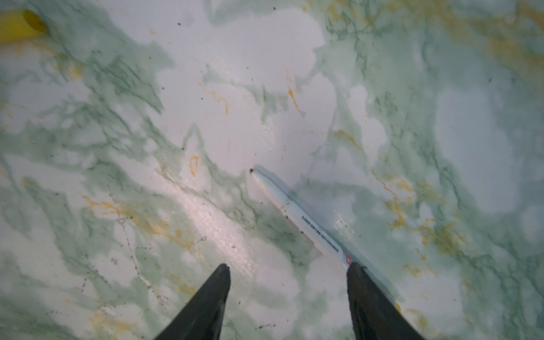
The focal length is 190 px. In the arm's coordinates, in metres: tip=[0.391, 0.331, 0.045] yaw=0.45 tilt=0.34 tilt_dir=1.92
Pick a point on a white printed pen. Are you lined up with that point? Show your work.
White printed pen: at (297, 217)
Spot straight below the gripper: (281, 241)
Gap right in the picture ≈ 0.010 m
Gap up in the picture ≈ 0.016 m
Picture right, in the arm's axes = (cos(yaw), sin(yaw)) = (cos(0.45), sin(0.45)) = (0.900, 0.435)
Picture up, in the arm's axes = (-sin(yaw), cos(yaw)) = (-0.435, 0.900)
Move = gap right × picture right + gap up × picture up = 0.010 × (0.900, 0.435) + 0.016 × (-0.435, 0.900) = (0.002, 0.019) m
New position = tip + move = (0.391, 0.331) + (0.002, 0.019) = (0.393, 0.350) m
Distance to move = √(0.002² + 0.019²) = 0.019 m
Lined up (within 0.02 m)? 0.019 < 0.02, so yes
